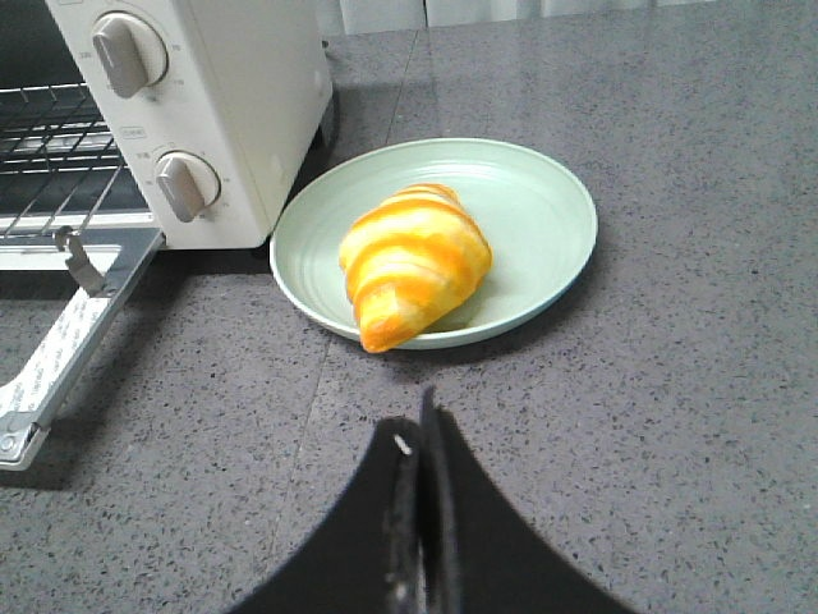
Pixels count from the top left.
Going straight from the bread located at x=416, y=255 to the pale green plate located at x=534, y=214 covers 5 in.
In reality, the bread is 3 in wide.
The pale green plate is at a depth of 16 in.
